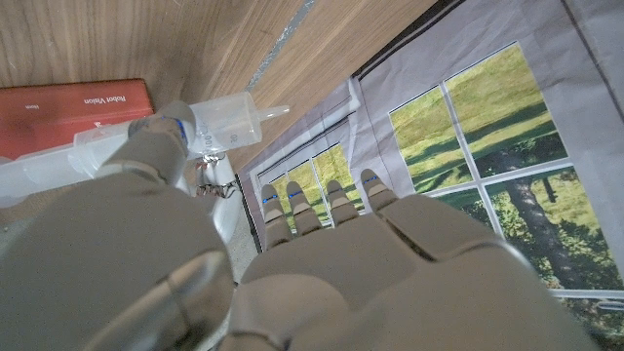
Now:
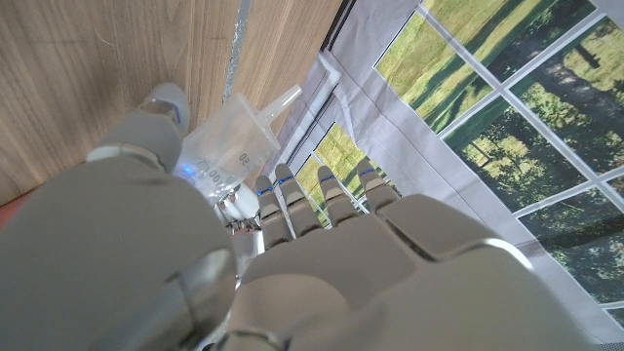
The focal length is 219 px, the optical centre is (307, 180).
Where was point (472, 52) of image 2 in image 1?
[468, 142]
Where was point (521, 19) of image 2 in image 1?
[512, 136]
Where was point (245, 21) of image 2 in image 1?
[294, 29]
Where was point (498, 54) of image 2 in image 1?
[487, 154]
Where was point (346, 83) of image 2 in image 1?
[361, 114]
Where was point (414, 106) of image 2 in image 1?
[408, 162]
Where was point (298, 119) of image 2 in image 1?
[310, 124]
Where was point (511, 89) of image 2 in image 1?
[486, 187]
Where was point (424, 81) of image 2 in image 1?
[423, 146]
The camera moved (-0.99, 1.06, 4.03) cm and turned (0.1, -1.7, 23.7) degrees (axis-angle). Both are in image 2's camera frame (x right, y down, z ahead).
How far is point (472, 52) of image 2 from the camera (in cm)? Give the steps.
Same point in image 1: (468, 142)
Lens distortion: small, but non-square pixels can throw off triangulation
Depth ≈ 35.7 cm
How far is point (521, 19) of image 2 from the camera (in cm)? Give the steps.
Same point in image 1: (512, 136)
Lens distortion: small, but non-square pixels can throw off triangulation
Depth ≈ 31.2 cm
